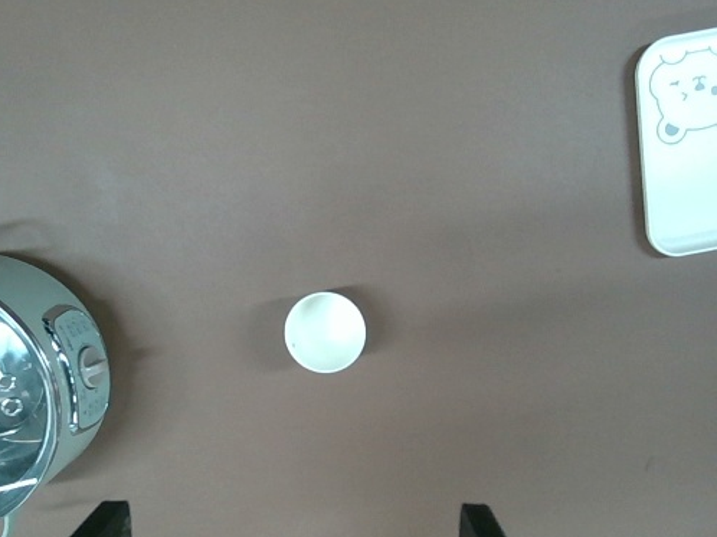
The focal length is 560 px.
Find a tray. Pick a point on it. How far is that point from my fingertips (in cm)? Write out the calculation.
Where the fingertips would meet: at (294, 533), depth ≈ 16.4 cm
Tray: at (710, 87), depth ≈ 56.9 cm
Ahead = object depth - fingertip depth = 56.9 - 16.4 = 40.5 cm
Right of the fingertips ≈ 40.2 cm
Down from the fingertips ≈ -30.5 cm
Total distance = √(ahead² + right² + down²) = √(40.5² + 40.2² + (-30.5)²) = 64.7 cm
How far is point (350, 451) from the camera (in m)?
0.636
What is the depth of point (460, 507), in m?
0.649
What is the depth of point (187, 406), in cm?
62.4
